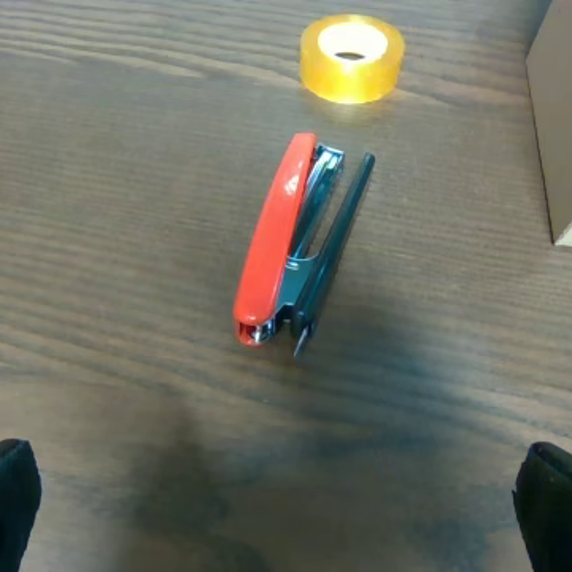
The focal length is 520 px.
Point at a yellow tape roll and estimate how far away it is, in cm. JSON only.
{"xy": [353, 45], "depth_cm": 28.2}
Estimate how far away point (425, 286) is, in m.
0.217
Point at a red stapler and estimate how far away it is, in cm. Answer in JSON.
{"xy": [286, 275], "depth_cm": 19.8}
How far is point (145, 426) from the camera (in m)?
0.187
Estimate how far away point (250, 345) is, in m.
0.203
